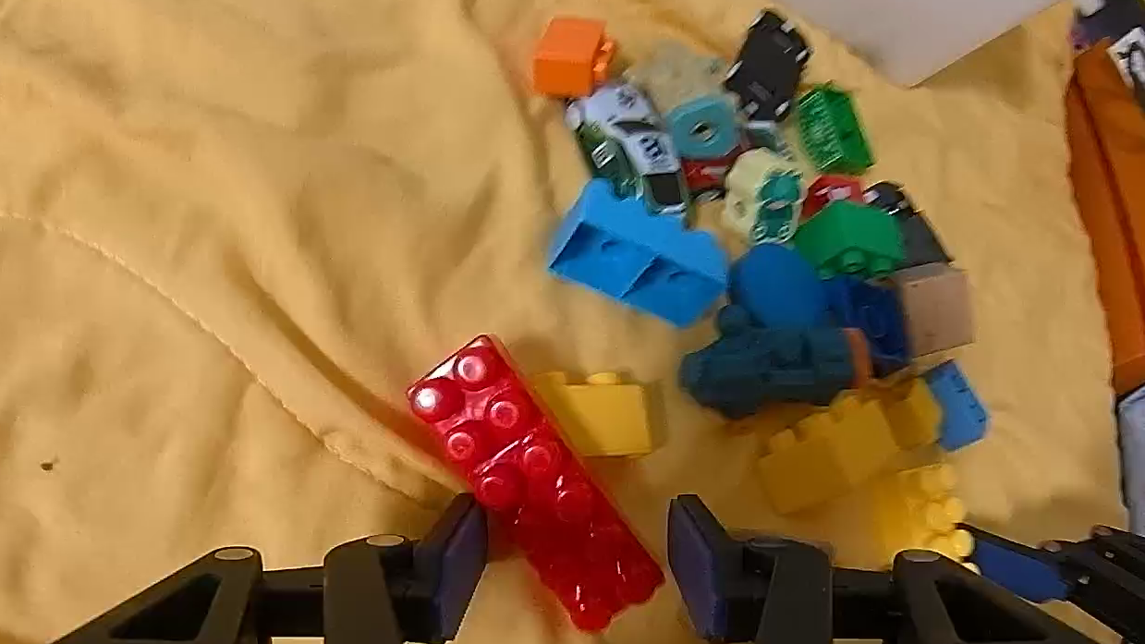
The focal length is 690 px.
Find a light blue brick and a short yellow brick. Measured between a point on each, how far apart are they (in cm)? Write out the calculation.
Light blue brick: pixel (633, 259), depth ≈ 19.5 cm
Short yellow brick: pixel (600, 410), depth ≈ 17.5 cm
Difference across the image ≈ 4.3 cm
Depth difference = 19.5 − 17.5 = 2.0 cm
Total distance = √(difference across the image² + depth difference²) = √(4.3² + 2.0²) = 4.7 cm
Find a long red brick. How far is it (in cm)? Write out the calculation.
Pixel: (534, 476)
Edges: (445, 362), (624, 613)
Apparent size = √((624 − 445)² + (613 − 362)²) = 308 px
True size ≈ 6.8 cm
Depth = focal length × true size / apparent size = 690 × 6.8 / 308 = 15.2 cm
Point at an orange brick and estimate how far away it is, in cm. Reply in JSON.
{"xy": [573, 54], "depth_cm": 20.8}
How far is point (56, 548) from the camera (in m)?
0.12
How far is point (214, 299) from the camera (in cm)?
15.1
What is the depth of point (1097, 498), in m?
0.29
